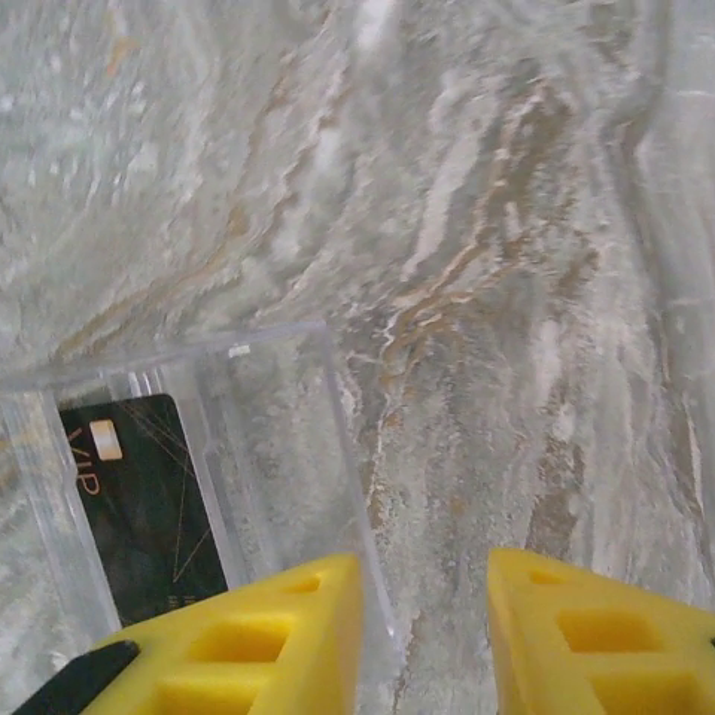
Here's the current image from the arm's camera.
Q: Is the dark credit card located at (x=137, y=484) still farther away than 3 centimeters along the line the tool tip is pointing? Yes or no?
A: Yes
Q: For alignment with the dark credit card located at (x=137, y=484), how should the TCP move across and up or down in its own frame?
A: 7.9 centimeters left, 2.8 centimeters down
